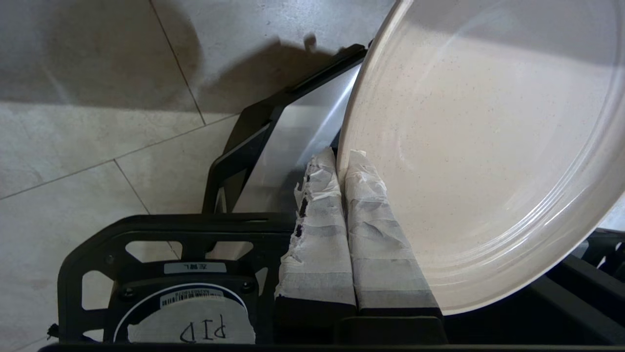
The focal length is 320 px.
[request] From the viewpoint of this shot, is the point at (43, 208) under 1400 mm away? Reply YES or NO.
[reply] YES
[request] In this picture, how far from the camera is the round cream-beige plate @ (489, 146)? Roughly is fine.
[reply] 176 mm
[request] what depth is the pale floor tiles @ (98, 122) at
Roughly is fine.
[reply] 578 mm
[request] How far into the scene is the point at (532, 160), counting from the camera? Roughly is fine.
[reply] 188 mm
[request] What's the depth to the point at (447, 265)? Roughly is fine.
[reply] 184 mm
[request] What depth does the camera see the point at (311, 53) at? Roughly is fine.
[reply] 656 mm
